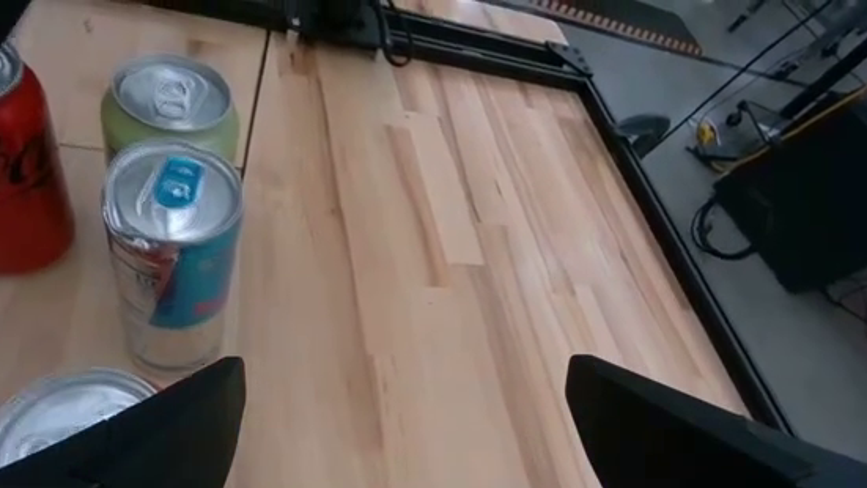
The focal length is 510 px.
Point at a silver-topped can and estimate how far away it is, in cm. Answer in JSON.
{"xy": [167, 101], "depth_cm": 23.7}
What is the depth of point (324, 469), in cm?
33.5
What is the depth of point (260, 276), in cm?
39.9
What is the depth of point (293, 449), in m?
0.34
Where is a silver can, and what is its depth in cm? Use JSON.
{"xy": [173, 186], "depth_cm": 19.9}
